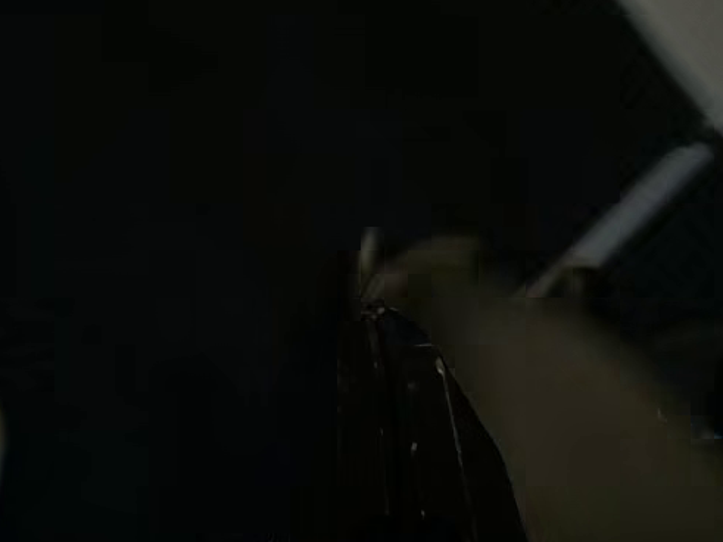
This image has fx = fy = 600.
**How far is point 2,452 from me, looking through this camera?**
0.517 metres

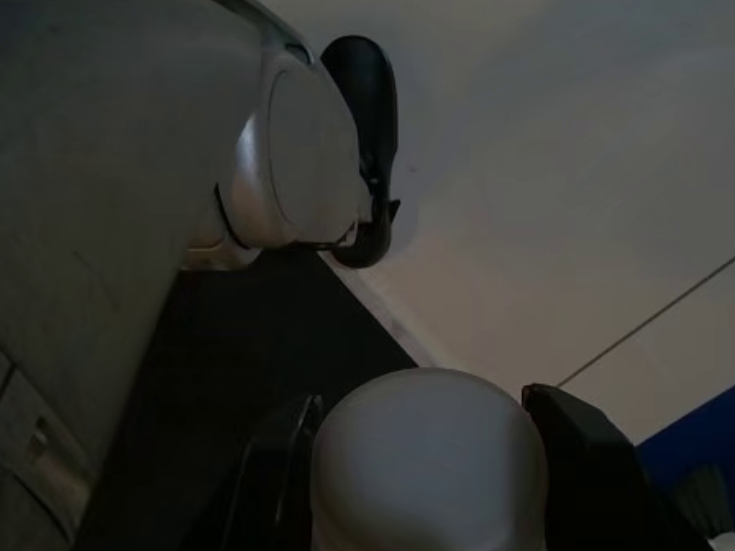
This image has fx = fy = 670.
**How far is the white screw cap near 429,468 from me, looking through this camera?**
0.093 metres

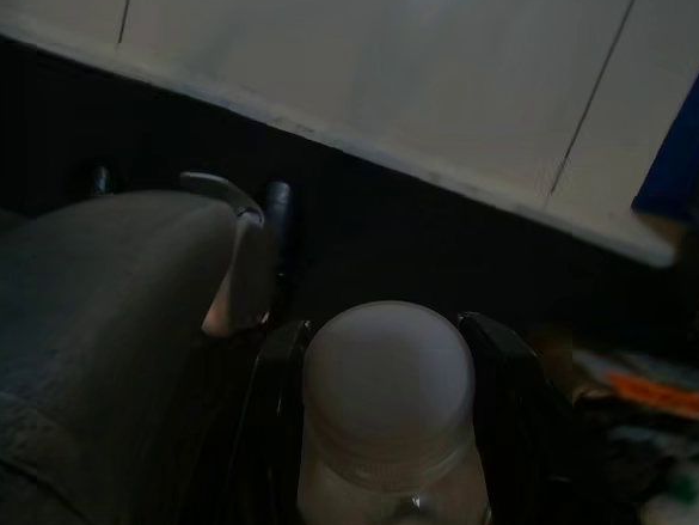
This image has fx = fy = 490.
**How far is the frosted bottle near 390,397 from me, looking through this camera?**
0.088 metres

